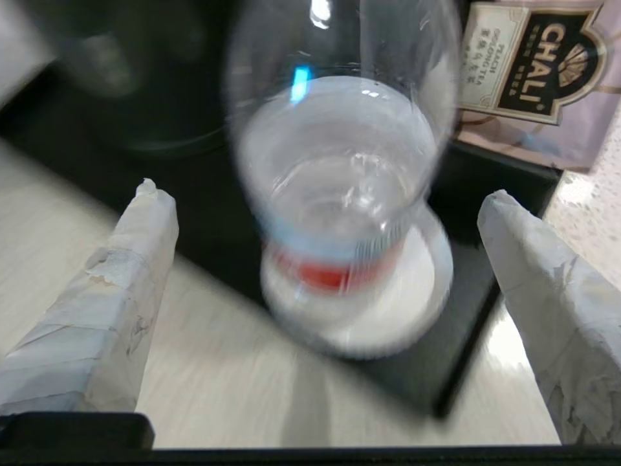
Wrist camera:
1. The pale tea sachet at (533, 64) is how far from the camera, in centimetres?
19.5 cm.
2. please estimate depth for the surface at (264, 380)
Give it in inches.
Looks like 9.2 in.
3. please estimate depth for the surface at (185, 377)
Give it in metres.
Roughly 0.236 m from the viewpoint.
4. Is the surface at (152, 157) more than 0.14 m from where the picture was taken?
yes
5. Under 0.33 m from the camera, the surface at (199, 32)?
yes
